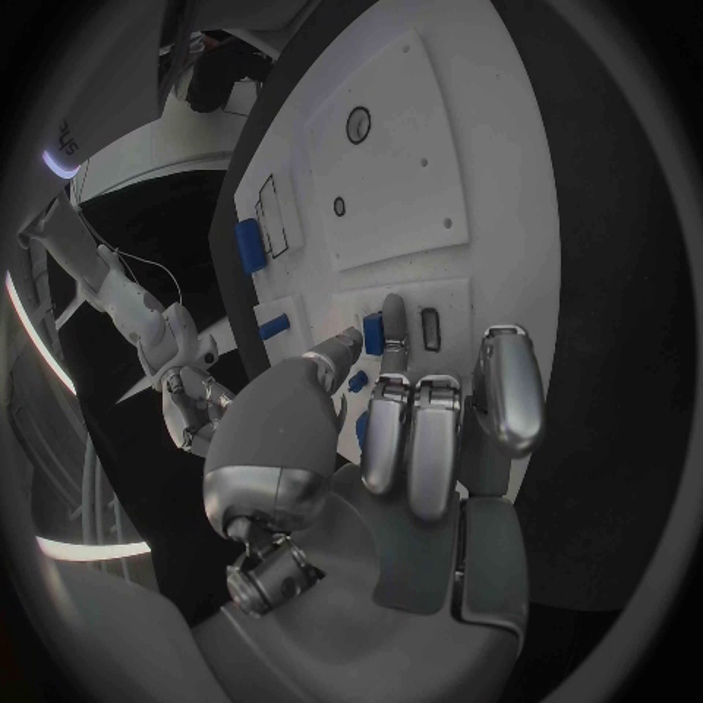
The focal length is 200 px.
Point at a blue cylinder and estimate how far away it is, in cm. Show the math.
Location: (249, 245)
Opposite edges: (244, 219), (255, 269)
Apparent size = sqrt((255 - 244)^2 + (269 - 219)^2) = 51 px
Physical size ≈ 5.7 cm
Depth = focal length * physical size / apparent size = 200 * 5.7 / 51 = 22.4 cm
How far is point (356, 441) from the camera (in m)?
0.252
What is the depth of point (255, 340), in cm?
42.7
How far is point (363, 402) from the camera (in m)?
0.211
